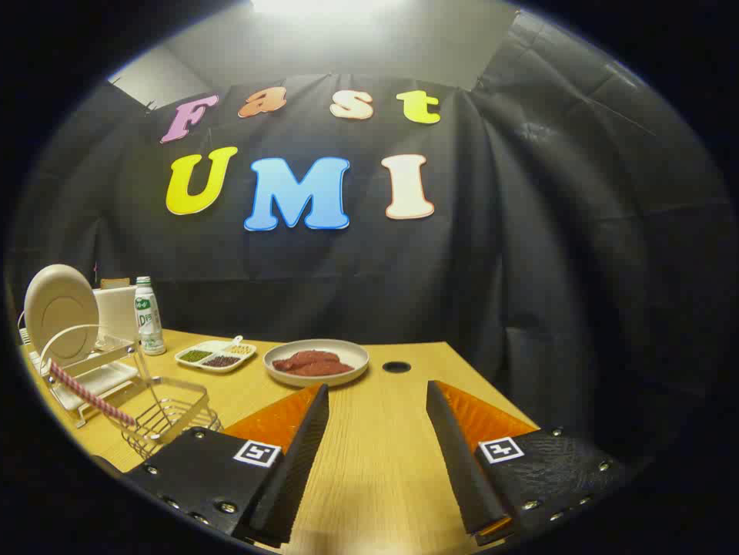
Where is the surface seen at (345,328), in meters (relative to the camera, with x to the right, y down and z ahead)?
(-0.073, 0.173, 0.732)

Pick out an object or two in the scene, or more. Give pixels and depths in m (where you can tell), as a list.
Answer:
- wire basket [175, 412]
- wooden table [372, 470]: 0.141 m
- white dish rack [88, 378]
- white bottle [148, 316]
- cream plate [61, 306]

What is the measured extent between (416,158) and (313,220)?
447 mm

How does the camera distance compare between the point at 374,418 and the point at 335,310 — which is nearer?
the point at 374,418

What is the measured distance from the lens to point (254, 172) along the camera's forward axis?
753mm

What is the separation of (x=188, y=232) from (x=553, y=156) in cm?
118.5

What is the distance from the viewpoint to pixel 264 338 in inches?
27.96

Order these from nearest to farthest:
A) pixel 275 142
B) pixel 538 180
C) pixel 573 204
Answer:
pixel 573 204
pixel 538 180
pixel 275 142

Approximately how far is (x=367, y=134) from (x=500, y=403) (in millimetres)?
1006

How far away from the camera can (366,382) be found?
1.132 ft

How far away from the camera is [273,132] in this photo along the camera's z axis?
0.774 m

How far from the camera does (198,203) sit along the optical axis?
0.714 m

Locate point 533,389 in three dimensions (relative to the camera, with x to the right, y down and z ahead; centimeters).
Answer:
(45.8, 35.7, 53.2)

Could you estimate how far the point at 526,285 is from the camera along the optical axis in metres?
0.628

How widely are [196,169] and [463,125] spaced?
108.9 cm

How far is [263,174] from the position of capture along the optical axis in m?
0.757

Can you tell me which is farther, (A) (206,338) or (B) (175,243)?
(B) (175,243)

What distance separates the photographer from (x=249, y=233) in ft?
2.411
